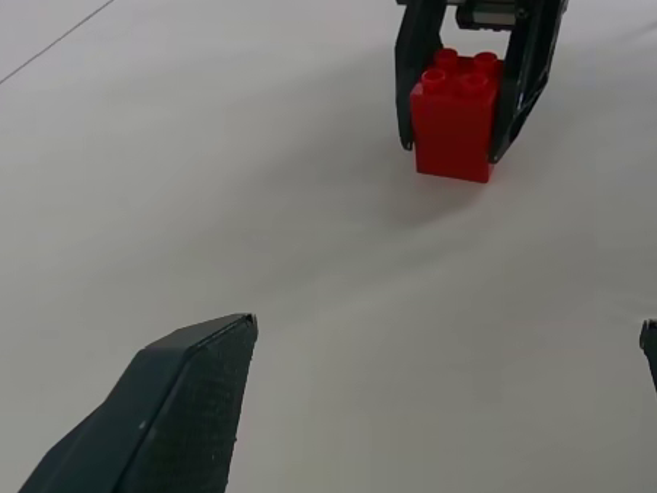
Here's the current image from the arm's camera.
Give the depth of the red cube relative to the camera. Answer in cm. No need to be exact.

22

Teleop here, how wide is the red cube so I can set the jaws? Answer in cm. No need to be exact.

3

In the real world, how long is the red cube? Answer in cm. No need to be exact.

5

